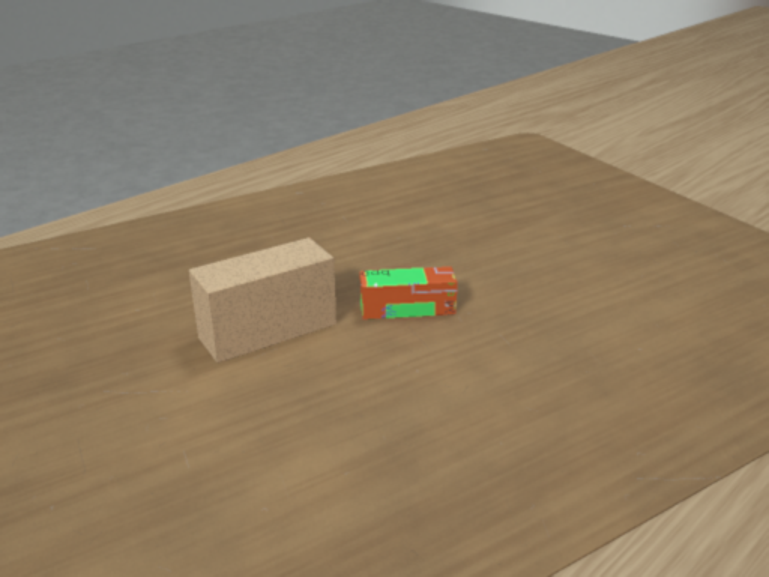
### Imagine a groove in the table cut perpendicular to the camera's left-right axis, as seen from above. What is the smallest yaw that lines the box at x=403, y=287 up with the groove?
84°

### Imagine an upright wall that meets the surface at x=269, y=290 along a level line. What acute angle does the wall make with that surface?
0°

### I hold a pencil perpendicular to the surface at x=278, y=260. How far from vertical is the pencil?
0°

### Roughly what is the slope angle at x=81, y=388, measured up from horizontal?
0°

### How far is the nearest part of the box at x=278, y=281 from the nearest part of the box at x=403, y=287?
0.016 m

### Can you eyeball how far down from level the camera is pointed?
30°

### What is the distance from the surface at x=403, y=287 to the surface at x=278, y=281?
0.075 m

